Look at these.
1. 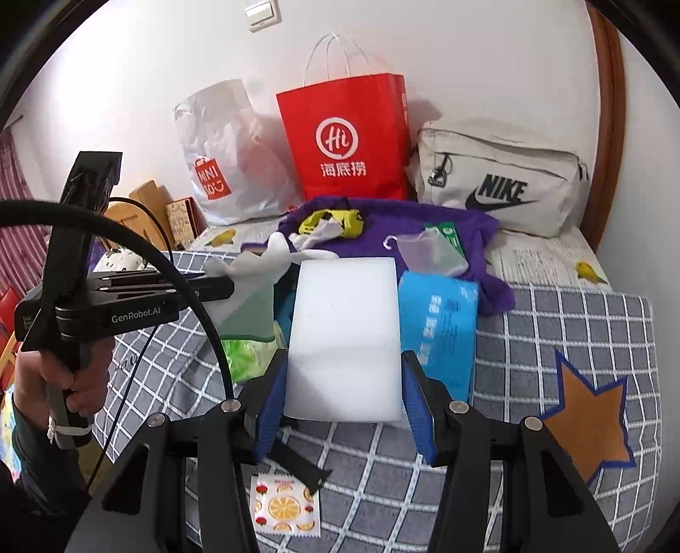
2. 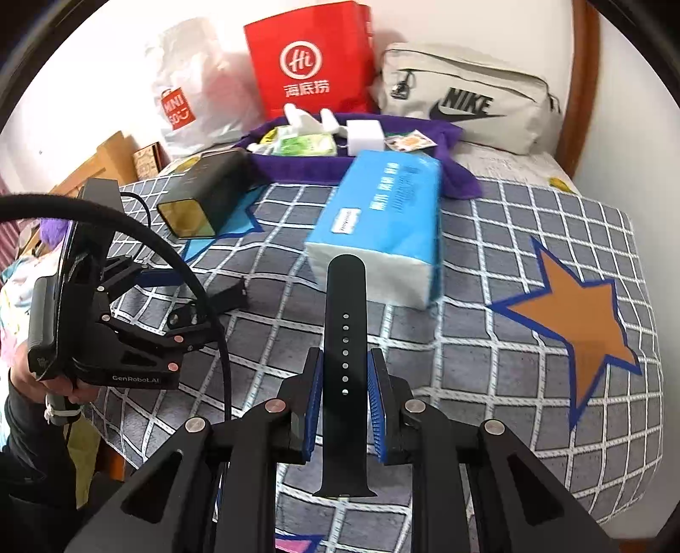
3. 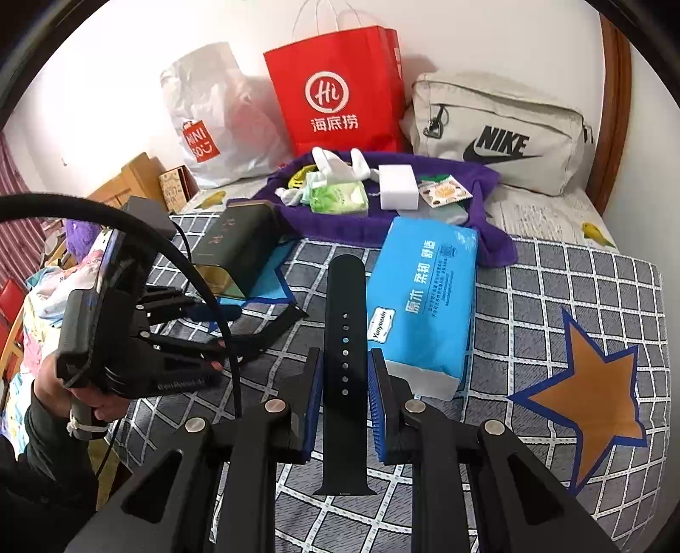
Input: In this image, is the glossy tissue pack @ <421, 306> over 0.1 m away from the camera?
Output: Yes
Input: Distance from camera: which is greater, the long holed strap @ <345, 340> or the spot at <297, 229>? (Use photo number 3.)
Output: The spot at <297, 229>
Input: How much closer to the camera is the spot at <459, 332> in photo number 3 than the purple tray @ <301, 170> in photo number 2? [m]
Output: 0.141 m
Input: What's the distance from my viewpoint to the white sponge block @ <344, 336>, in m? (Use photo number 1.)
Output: 0.113 m
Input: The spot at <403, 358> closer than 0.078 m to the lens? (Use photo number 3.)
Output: No
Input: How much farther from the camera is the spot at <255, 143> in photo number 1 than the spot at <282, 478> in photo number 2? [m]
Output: 0.335 m
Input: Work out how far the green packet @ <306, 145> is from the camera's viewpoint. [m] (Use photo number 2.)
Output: 0.323 m
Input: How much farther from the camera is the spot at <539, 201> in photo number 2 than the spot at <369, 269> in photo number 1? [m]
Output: 0.123 m
